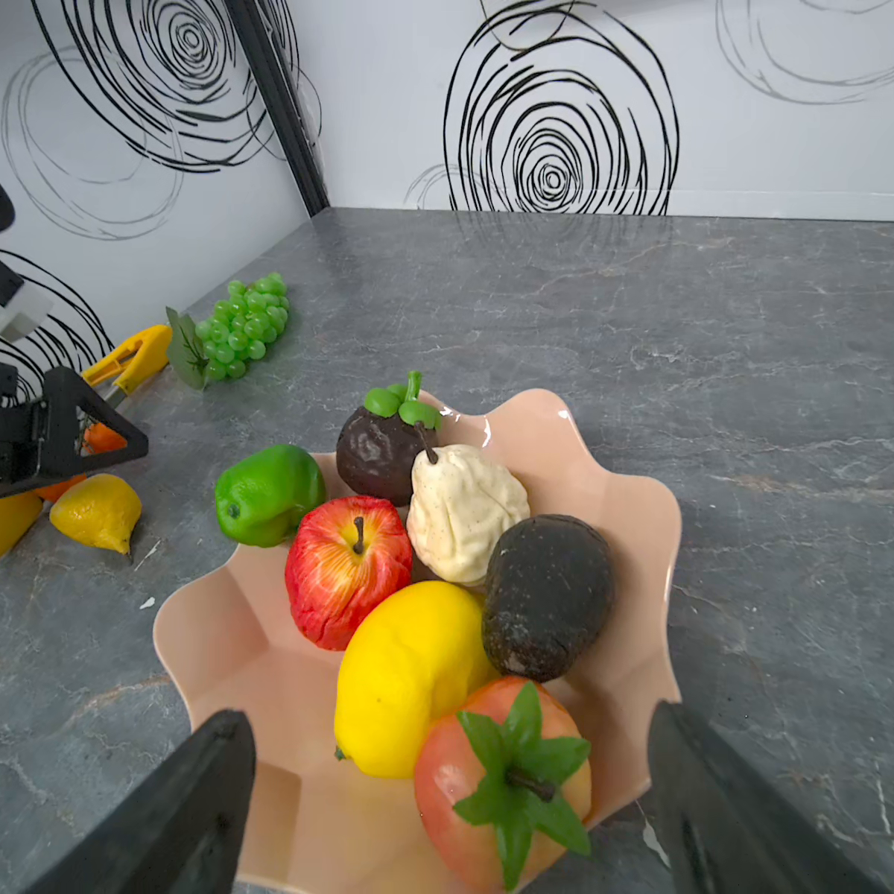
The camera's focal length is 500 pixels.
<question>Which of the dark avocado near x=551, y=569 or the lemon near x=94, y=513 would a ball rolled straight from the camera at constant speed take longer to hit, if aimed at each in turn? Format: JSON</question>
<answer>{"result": "the lemon"}</answer>
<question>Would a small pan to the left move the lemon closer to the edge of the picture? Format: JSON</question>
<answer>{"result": "no"}</answer>
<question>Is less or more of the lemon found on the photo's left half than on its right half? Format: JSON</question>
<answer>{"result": "more"}</answer>
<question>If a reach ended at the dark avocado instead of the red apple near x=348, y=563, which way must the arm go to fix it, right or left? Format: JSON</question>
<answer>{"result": "left"}</answer>
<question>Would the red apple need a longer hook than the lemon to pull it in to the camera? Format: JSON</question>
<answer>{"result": "no"}</answer>
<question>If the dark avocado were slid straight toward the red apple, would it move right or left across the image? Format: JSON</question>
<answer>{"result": "left"}</answer>
